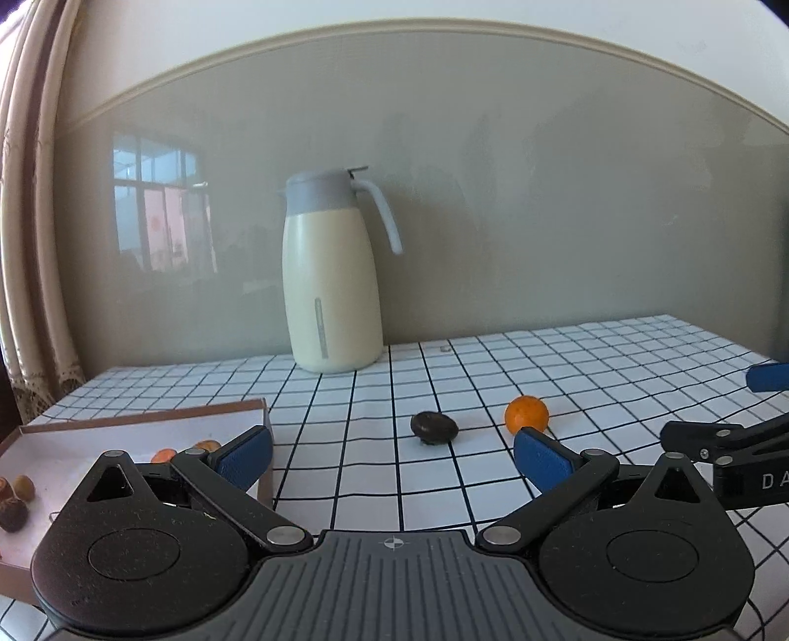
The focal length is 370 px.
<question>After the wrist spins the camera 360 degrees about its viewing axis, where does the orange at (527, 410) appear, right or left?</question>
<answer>right</answer>
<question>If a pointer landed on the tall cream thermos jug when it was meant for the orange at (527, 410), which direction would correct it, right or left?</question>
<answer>right</answer>
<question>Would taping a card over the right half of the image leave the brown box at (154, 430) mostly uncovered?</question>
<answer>yes</answer>
